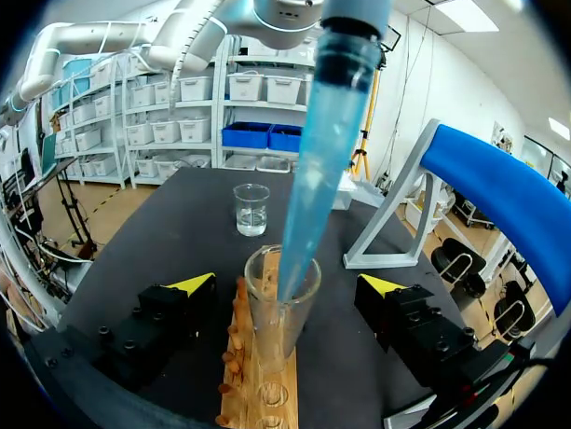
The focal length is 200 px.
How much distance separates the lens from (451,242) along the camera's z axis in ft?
2.484

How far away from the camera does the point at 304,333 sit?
22.1cm

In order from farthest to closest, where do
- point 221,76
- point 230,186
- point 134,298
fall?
point 221,76, point 230,186, point 134,298

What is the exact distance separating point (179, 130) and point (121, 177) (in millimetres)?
1035

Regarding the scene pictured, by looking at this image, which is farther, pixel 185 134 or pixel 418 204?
pixel 418 204

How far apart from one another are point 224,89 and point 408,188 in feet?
6.001

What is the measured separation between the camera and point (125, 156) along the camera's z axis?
1.788 m

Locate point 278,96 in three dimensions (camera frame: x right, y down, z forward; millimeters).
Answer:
(-56, -954, 1392)

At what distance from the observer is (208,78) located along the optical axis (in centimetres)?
137.6

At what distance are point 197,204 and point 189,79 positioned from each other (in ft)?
5.325

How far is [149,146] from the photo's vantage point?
162.3cm

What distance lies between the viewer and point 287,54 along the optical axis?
4.212ft

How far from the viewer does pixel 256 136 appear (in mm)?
1575

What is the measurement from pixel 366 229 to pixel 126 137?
2417mm

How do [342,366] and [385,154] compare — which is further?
[385,154]

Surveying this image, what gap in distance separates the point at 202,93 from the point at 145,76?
1147 mm

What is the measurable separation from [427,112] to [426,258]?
2654mm

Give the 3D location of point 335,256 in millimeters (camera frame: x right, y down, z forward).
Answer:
(92, 78, 347)

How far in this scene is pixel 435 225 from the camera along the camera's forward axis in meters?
1.710

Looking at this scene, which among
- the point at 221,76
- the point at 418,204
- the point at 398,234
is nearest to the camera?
the point at 398,234

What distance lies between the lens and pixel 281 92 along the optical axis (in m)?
1.368

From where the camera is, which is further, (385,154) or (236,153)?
(385,154)

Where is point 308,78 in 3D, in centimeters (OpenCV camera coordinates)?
(18.5, -109.2, 130.9)
